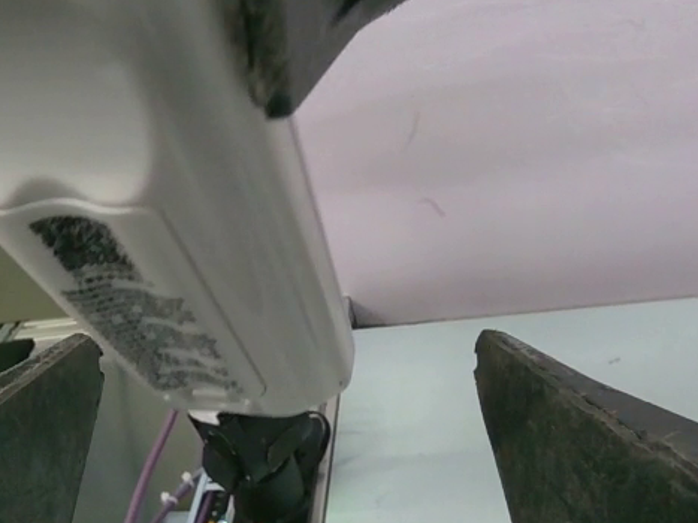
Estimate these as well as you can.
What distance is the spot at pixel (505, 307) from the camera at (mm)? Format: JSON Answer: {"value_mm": 817}
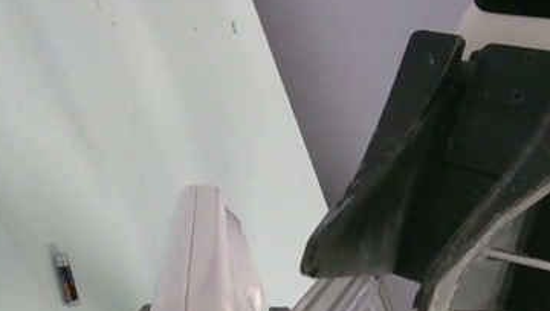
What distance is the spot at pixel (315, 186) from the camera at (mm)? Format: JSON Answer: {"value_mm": 842}
